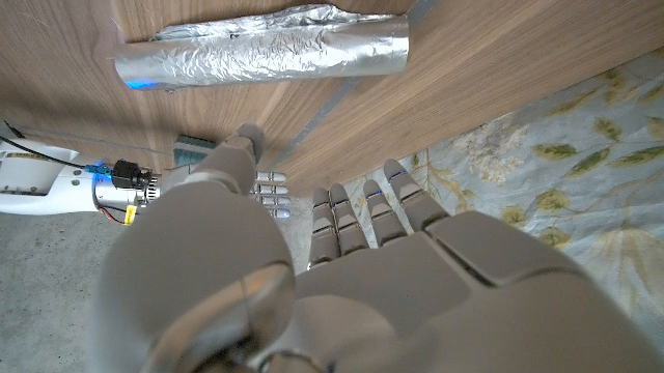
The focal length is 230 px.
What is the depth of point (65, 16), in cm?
22.7
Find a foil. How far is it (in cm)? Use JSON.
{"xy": [307, 41], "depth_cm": 22.1}
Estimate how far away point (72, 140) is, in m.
0.461
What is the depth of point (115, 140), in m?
0.468
